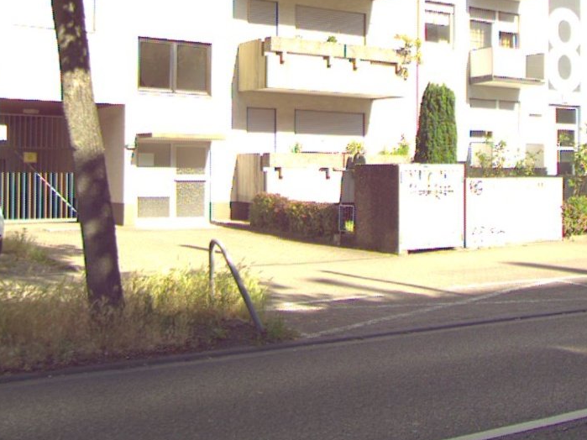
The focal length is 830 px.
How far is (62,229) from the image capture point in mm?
16754

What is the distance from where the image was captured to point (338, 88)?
23.2 meters

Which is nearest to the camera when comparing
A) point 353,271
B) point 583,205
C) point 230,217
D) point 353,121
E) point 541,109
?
point 353,271

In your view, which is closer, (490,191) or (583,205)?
(490,191)

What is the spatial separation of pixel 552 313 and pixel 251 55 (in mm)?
13165

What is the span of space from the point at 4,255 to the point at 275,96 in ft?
36.1

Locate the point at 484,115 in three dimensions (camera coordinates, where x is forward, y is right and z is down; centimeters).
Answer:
(2652, 607, -322)

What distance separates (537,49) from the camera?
26.3 meters

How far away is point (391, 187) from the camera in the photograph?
592 inches

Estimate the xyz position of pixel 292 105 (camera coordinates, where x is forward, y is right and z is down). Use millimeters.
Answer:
(22392, -34, -3011)

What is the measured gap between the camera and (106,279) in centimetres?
747

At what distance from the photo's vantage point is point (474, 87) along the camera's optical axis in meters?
26.1

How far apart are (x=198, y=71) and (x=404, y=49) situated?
5.50 metres

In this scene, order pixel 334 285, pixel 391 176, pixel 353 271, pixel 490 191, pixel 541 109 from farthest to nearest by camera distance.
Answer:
pixel 541 109 > pixel 490 191 > pixel 391 176 > pixel 353 271 > pixel 334 285

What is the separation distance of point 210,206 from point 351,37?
5579mm

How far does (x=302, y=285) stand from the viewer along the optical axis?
401 inches

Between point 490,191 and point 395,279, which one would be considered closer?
point 395,279

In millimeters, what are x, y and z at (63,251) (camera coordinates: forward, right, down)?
(13287, -3722, 477)

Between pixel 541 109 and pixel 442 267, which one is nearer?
pixel 442 267

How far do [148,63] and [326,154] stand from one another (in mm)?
6638

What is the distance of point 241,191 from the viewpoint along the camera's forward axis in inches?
829

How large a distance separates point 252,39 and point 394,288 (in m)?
11.6

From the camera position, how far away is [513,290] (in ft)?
34.0
